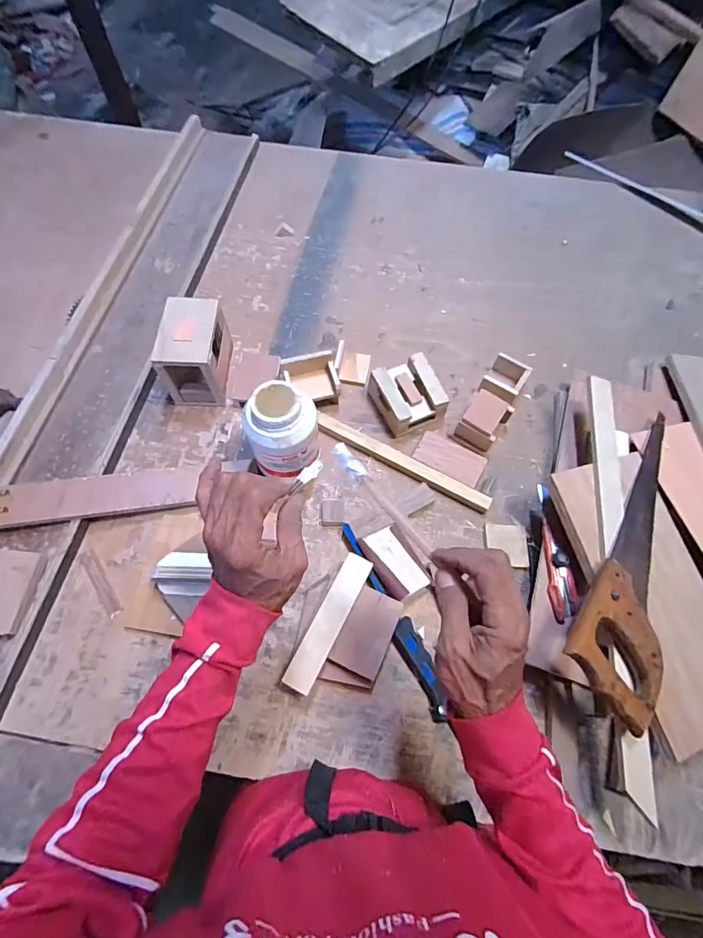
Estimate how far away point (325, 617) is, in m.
0.538
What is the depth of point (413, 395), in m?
0.674
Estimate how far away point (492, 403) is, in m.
0.676
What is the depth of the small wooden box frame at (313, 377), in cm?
70.1
